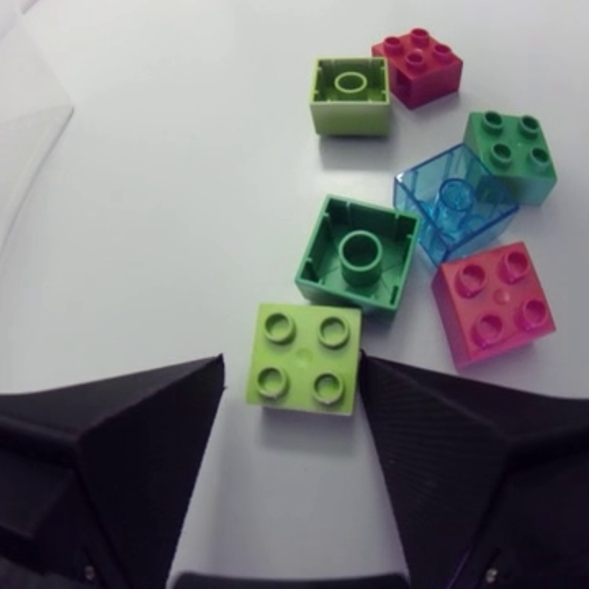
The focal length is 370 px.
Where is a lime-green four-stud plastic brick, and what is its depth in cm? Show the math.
Location: (306, 350)
Endpoints: (299, 411), (309, 304)
Size in pixels = √((309 − 299)² + (411 − 304)²) = 107 px
Actual size ≈ 3.1 cm
Distance from the camera = focal length × actual size / size in pixels = 370 × 3.1 / 107 = 10.7 cm
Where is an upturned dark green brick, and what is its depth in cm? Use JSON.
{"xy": [359, 252], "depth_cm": 11.9}
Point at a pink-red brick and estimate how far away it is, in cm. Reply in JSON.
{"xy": [498, 303], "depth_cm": 9.9}
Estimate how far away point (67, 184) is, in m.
0.18
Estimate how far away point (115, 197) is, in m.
0.17
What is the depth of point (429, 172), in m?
0.12
